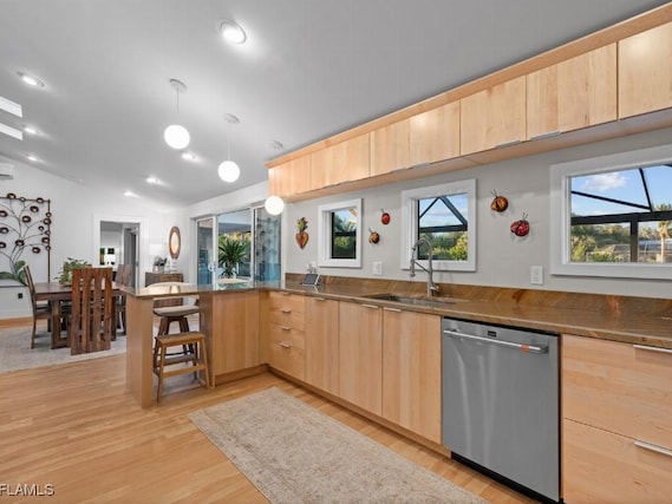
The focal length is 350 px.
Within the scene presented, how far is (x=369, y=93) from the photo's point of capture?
2.65m

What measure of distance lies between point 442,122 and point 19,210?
316 inches

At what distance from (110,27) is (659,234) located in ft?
13.1

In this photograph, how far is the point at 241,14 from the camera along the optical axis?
2.25 m

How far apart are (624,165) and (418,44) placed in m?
1.38

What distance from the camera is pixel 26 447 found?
2.25 metres

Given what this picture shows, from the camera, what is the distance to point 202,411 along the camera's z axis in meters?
2.72

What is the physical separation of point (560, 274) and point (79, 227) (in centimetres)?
863

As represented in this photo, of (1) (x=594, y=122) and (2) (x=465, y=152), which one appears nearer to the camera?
(1) (x=594, y=122)

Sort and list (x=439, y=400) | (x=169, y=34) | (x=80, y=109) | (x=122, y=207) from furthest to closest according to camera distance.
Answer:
1. (x=122, y=207)
2. (x=80, y=109)
3. (x=169, y=34)
4. (x=439, y=400)

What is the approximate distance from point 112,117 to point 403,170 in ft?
12.2

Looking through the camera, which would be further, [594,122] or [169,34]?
[169,34]

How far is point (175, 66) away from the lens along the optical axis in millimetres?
3003

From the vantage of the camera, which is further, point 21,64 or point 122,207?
point 122,207

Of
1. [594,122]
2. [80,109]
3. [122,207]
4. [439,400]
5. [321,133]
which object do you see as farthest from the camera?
[122,207]

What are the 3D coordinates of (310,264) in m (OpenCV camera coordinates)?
(-0.29, 0.15, 4.00)

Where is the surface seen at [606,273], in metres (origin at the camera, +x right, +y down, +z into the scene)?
(1.55, 0.12, 1.92)

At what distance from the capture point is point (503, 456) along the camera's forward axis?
1.73m

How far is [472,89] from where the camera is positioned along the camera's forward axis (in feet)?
7.25

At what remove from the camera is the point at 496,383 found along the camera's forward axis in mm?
1750

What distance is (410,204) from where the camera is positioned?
3.01 m

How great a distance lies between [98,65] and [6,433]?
3.09 meters

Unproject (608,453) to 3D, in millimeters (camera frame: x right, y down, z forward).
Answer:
(1129, 834, 1386)
